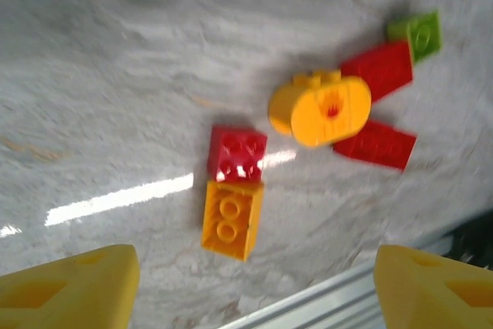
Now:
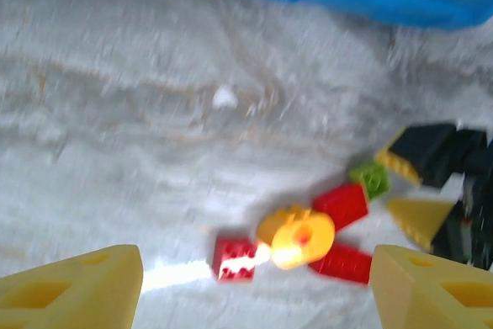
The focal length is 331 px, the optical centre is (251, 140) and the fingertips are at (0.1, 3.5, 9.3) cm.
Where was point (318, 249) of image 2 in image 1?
[350, 123]
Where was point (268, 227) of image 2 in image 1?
[284, 99]
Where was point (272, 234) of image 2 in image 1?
[290, 107]
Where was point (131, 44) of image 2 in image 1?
out of view
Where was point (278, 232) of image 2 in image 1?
[299, 101]
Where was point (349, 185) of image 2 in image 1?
[388, 45]
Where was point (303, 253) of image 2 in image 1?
[331, 129]
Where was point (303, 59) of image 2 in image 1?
out of view
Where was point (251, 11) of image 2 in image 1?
out of view
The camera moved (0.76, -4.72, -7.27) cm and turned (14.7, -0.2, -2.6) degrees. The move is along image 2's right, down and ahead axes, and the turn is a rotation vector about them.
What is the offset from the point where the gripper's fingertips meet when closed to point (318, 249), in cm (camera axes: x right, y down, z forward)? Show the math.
Same point in image 1: (350, 123)
Lens distortion: small
With the camera's turn undone = (350, 123) rotated by (-14.7, 0.2, 2.6) degrees = (352, 214)
Parallax in y = 214 - 249 = -35 px
Pixels from centre = 214 - 140 = 74 px
Depth = (focal length · move down - pixels from centre · move ahead) / parallax = (331 · (-4.72) - 74 · (-7.27)) / (-35) = (-1562.32 - (-537.98)) / (-35) = -1024.34 / (-35) = 29.3 cm
Right of the camera = (x - centre x) · depth / focal length = (318 - 251) · 29.3 / 331 = 5.9 cm
Down from the camera = (y - centre y) · depth / focal length = (249 - 140) · 29.3 / 331 = 9.6 cm
From the fingertips = (right, down, depth) - fingertips = (5.9, 9.6, 29.3) - (0.1, 3.5, 9.3) = (5.8, 6.1, 20.0) cm
If I closed now, would that point be between the fingertips? no
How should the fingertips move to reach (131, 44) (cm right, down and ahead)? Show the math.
Same point in image 1: out of view, so can't triangulate
Estimated depth ≈ 24.8 cm
Right of the camera = (x - centre x) · depth / focal length = (131 - 251) · 24.8 / 331 = -9.0 cm
Down from the camera = (y - centre y) · depth / focal length = (44 - 140) · 24.8 / 331 = -7.2 cm
From the fingertips = (right, down, depth) - fingertips = (-9.0, -7.2, 24.8) - (0.1, 3.5, 9.3) = (-9.1, -10.7, 15.5) cm
If I closed now, would that point be between the fingertips? no
